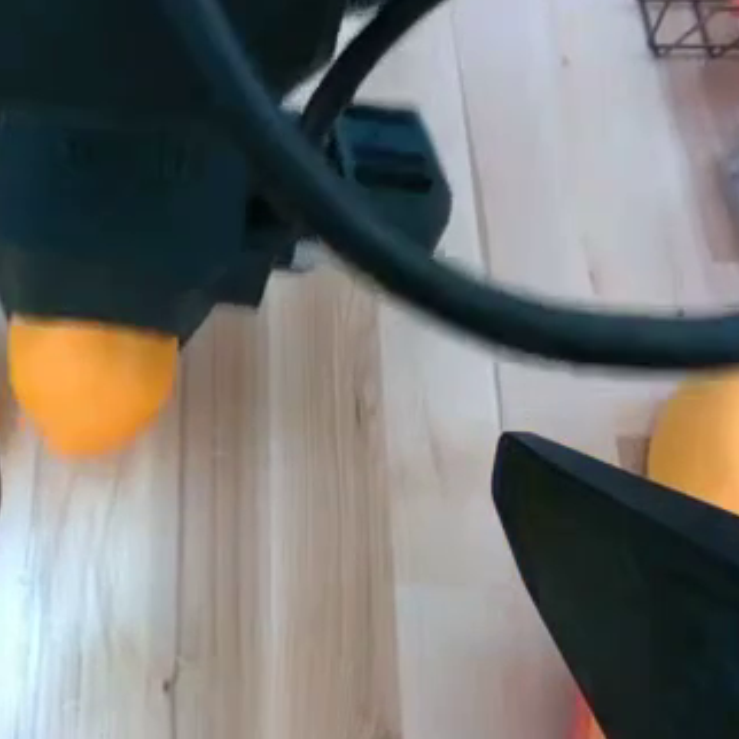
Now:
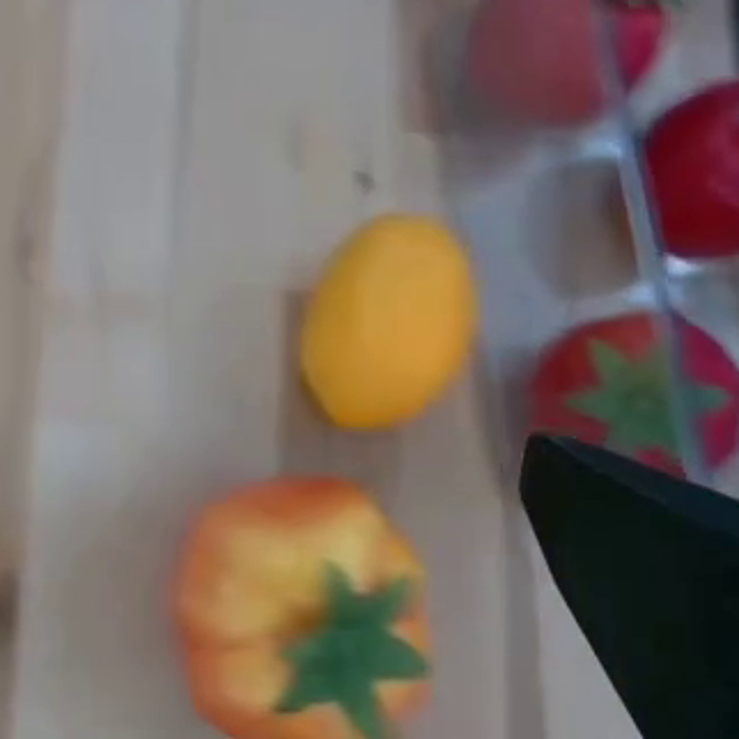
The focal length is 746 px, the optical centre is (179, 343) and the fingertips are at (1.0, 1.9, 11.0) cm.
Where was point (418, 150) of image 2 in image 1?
[733, 280]
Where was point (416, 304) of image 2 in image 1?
out of view
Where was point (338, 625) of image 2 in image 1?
out of view
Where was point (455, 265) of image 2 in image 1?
out of view
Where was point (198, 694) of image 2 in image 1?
out of view
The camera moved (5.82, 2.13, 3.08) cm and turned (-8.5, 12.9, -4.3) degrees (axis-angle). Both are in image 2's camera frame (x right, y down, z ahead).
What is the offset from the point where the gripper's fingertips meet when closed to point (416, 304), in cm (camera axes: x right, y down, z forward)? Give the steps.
Same point in image 1: out of view, so can't triangulate
Depth by eye ≈ 23.8 cm
Right of the camera = (x − centre x) × depth / focal length = (416 − 179) × 23.8 / 746 = 7.6 cm
Down from the camera = (y − centre y) × depth / focal length = (304 − 343) × 23.8 / 746 = -1.2 cm
Offset = (right, down, depth) − fingertips = (7.6, -1.2, 23.8) − (1.0, 1.9, 11.0) = (6.6, -3.1, 12.8) cm
Between the fingers? no
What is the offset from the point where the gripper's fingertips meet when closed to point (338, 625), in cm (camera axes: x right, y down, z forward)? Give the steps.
Same point in image 1: out of view, so can't triangulate
Depth by eye ≈ 19.6 cm
Right of the camera = (x − centre x) × depth / focal length = (338 − 179) × 19.6 / 746 = 4.2 cm
Down from the camera = (y − centre y) × depth / focal length = (625 − 343) × 19.6 / 746 = 7.4 cm
Offset = (right, down, depth) − fingertips = (4.2, 7.4, 19.6) − (1.0, 1.9, 11.0) = (3.2, 5.5, 8.6) cm
Between the fingers? no
